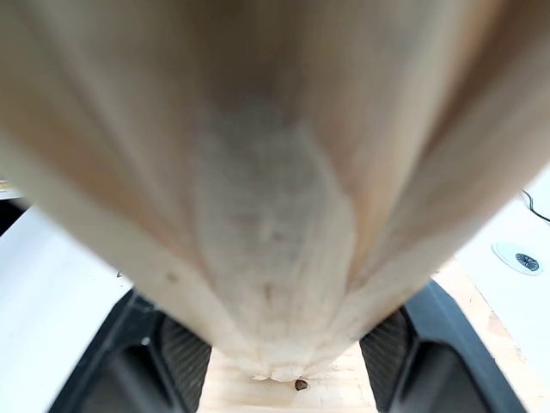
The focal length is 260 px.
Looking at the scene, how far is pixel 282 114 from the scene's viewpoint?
0.037 metres

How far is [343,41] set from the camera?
33 mm

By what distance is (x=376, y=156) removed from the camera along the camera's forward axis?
0.042m

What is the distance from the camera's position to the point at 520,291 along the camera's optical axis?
0.911 feet

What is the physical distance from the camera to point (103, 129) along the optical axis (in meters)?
0.039

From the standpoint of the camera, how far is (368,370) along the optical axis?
0.073 meters

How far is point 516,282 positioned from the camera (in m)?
0.287

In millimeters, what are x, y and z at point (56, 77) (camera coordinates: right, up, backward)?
(-31, 18, -35)

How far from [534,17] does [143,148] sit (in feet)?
0.186

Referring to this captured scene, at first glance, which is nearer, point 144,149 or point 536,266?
point 144,149

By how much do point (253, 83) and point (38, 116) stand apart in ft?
0.103

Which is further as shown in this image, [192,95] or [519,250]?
[519,250]

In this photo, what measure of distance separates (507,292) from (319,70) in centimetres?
35.1

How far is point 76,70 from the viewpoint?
0.035 m

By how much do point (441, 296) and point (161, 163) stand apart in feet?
0.220

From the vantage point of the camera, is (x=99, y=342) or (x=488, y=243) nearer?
(x=99, y=342)

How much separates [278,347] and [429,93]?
0.220 feet

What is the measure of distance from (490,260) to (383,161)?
35.8 centimetres

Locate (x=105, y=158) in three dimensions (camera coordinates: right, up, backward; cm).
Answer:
(-2.8, 0.9, -4.2)

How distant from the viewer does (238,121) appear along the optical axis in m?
0.038

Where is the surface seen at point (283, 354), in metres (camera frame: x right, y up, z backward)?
(0.000, -0.041, -0.075)
